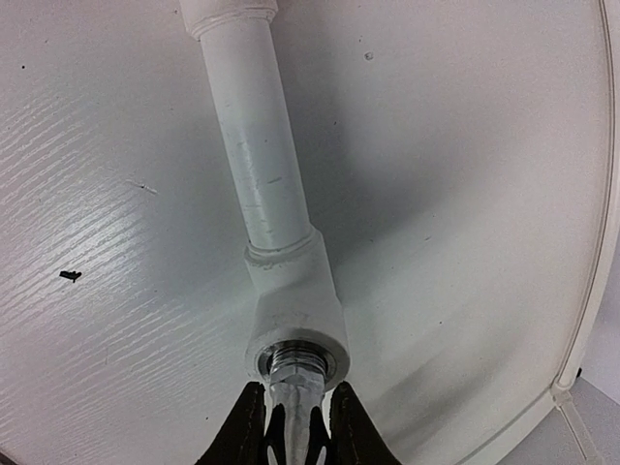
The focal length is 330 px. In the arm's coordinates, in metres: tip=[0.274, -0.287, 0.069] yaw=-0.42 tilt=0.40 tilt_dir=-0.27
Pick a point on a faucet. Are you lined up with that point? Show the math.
Faucet: at (292, 368)
Where the gripper would land: (302, 393)
Gap right in the picture ≈ 0.001 m
Gap up in the picture ≈ 0.000 m
Picture right, in the arm's axes = (cos(yaw), sin(yaw)) = (cos(-0.42), sin(-0.42)) = (0.913, -0.408)
Picture up, in the arm's axes = (-sin(yaw), cos(yaw)) = (0.408, 0.913)
Move = gap right × picture right + gap up × picture up = 0.001 × (0.913, -0.408) + 0.000 × (0.408, 0.913) = (0.001, 0.000) m
Goal = tip + move = (0.274, -0.287) + (0.001, 0.000) = (0.275, -0.287) m
Distance to move = √(0.001² + 0.000²) = 0.001 m
Lined up (within 0.02 m)? 0.001 < 0.02, so yes
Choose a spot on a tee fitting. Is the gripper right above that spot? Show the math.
Tee fitting: at (295, 301)
Where the gripper would land: (302, 393)
Gap right in the picture ≈ 0.011 m (measured in the arm's xy plane; from this camera angle, the point appears left of the landing spot)
Gap up in the picture ≈ 0.012 m
Picture right, in the arm's axes = (cos(yaw), sin(yaw)) = (cos(-0.42), sin(-0.42)) = (0.913, -0.408)
Picture up, in the arm's axes = (-sin(yaw), cos(yaw)) = (0.408, 0.913)
Move = gap right × picture right + gap up × picture up = 0.011 × (0.913, -0.408) + 0.012 × (0.408, 0.913) = (0.015, 0.006) m
Goal = tip + move = (0.274, -0.287) + (0.015, 0.006) = (0.289, -0.281) m
Distance to move = √(0.015² + 0.006²) = 0.016 m
Lined up (within 0.02 m)? 0.016 < 0.02, so yes
